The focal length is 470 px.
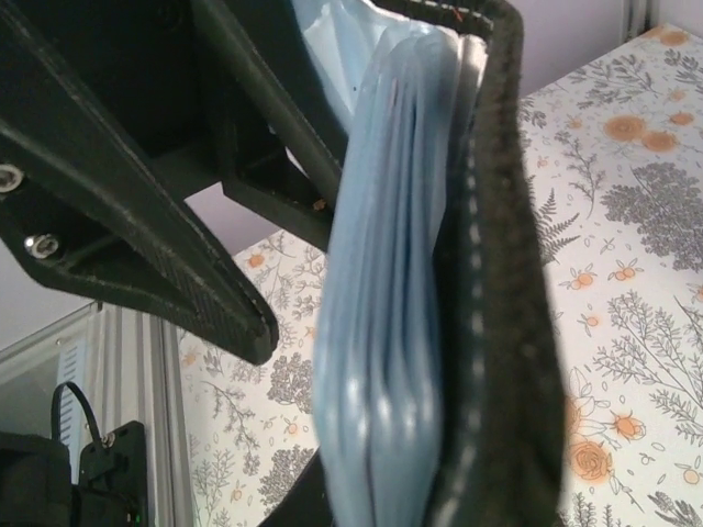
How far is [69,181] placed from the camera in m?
0.085

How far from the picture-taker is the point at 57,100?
0.086 meters

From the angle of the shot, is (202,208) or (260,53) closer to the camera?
(260,53)

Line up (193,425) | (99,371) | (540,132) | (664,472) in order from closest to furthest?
(664,472), (193,425), (540,132), (99,371)

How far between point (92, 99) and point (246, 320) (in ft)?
0.158

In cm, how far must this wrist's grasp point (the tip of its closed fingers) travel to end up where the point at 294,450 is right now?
36.4

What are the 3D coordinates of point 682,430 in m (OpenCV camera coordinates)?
(0.237, 0.120, 0.314)

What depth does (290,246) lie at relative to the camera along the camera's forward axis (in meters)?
0.579

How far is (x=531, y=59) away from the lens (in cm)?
58.2

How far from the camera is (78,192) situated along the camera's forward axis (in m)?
0.086

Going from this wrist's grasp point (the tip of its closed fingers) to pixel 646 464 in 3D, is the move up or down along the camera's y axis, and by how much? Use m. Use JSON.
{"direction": "down", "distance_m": 0.108}

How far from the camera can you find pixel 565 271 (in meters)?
0.419

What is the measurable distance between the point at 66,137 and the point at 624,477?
375 millimetres

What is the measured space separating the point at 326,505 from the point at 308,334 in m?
0.441

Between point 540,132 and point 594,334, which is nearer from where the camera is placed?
point 594,334

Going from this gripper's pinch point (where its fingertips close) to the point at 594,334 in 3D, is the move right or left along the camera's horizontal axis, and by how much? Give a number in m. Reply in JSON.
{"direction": "right", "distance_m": 0.194}

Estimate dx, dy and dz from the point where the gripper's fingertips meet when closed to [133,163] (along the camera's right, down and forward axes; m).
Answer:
(-0.049, -0.052, -0.009)

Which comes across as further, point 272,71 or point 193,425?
point 193,425

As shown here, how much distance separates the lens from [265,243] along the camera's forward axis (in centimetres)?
60.0

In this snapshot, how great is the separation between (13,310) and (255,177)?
63.5cm

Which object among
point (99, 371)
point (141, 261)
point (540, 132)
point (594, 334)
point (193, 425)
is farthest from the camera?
point (99, 371)

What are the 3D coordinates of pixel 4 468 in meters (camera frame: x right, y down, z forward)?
(-0.240, 0.143, 0.347)

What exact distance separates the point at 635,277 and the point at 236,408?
39.4 centimetres

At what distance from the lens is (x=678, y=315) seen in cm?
35.8

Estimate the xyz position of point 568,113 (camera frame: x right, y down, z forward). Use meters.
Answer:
(0.253, -0.174, 0.527)

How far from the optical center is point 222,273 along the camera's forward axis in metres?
0.085
